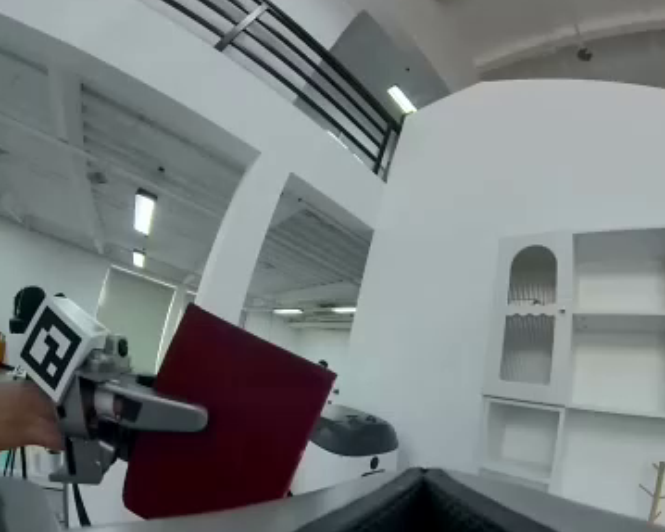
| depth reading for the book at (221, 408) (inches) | 9.4 |
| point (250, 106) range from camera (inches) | 66.1 |
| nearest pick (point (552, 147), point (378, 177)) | point (552, 147) |
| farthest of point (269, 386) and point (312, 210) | point (312, 210) |
